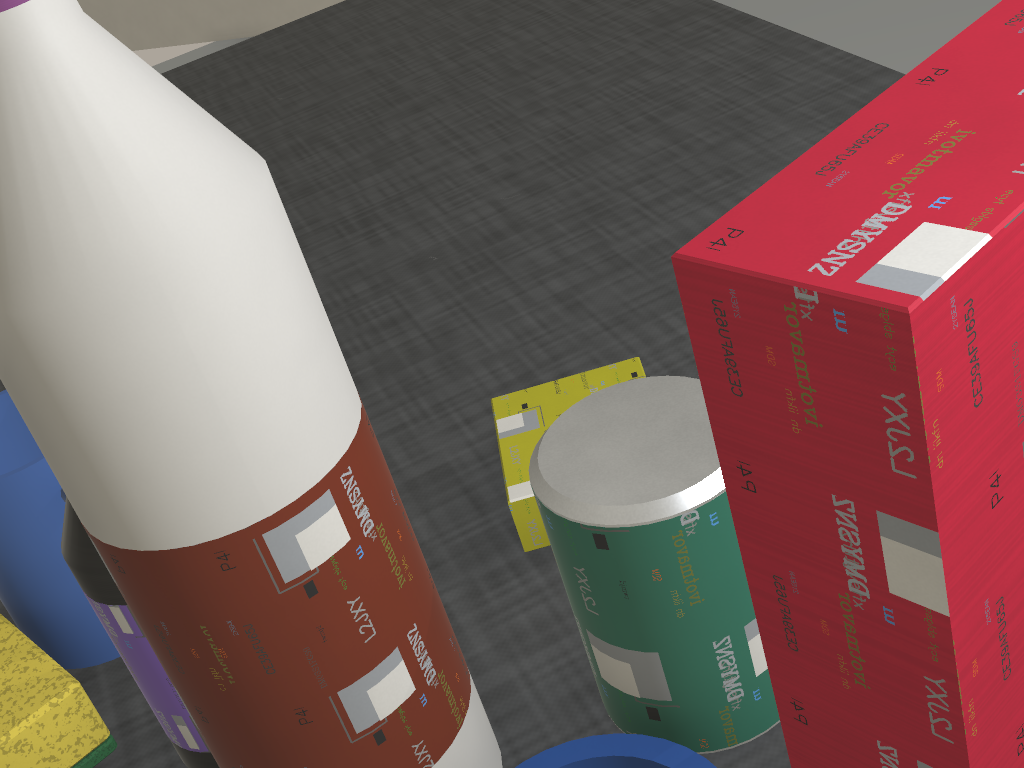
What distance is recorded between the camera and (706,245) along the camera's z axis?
12.07 inches

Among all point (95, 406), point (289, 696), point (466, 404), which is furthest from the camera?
point (466, 404)

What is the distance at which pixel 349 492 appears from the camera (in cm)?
39.4

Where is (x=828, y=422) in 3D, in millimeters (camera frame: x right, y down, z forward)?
(68, 8, 301)

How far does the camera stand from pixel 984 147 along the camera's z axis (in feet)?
1.015

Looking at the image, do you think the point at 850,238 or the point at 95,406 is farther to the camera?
the point at 95,406

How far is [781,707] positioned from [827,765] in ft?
0.067

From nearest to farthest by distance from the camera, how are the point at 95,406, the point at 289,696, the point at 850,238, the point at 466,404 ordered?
the point at 850,238, the point at 95,406, the point at 289,696, the point at 466,404

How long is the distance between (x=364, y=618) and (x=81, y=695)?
18.0cm

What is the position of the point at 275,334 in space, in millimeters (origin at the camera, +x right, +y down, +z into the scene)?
(-62, -13, 363)

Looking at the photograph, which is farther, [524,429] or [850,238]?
[524,429]

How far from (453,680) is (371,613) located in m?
0.055

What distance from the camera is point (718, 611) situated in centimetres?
43.1

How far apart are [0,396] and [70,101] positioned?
0.995ft

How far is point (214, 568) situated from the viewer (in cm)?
37.9

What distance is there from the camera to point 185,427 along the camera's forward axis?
35.5cm

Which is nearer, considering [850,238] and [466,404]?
[850,238]

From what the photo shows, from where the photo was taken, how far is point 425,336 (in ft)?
2.470

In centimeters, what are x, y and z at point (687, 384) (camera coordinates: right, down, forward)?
(5.7, 0.0, 45.4)

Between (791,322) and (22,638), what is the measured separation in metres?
0.389

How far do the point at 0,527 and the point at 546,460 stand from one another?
245 millimetres

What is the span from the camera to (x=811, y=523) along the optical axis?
0.326 m

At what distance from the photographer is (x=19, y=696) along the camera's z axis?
53.1cm
